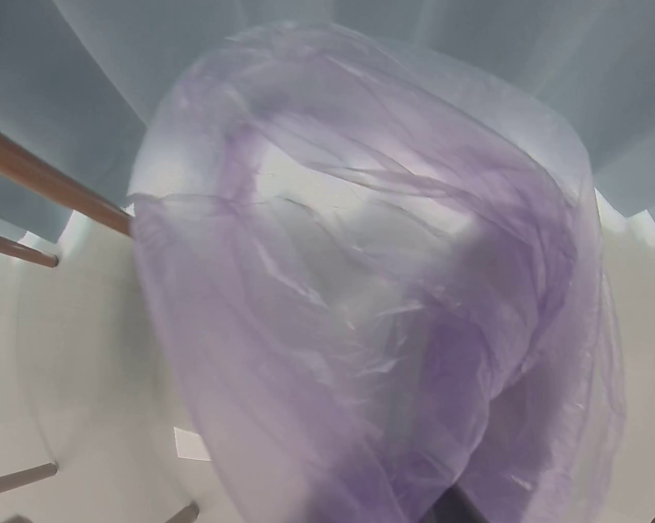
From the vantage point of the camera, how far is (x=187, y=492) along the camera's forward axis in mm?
310

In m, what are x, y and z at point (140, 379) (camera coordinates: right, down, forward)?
(-0.313, 0.176, 0.371)

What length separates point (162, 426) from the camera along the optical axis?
347 mm

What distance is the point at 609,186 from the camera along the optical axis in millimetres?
339

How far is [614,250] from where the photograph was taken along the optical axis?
0.371 m

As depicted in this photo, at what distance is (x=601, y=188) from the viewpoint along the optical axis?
1.175ft

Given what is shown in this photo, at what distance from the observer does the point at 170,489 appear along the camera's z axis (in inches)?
12.31

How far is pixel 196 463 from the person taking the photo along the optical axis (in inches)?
12.80

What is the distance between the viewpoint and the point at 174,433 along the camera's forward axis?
13.46 inches

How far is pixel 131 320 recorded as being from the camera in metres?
0.401
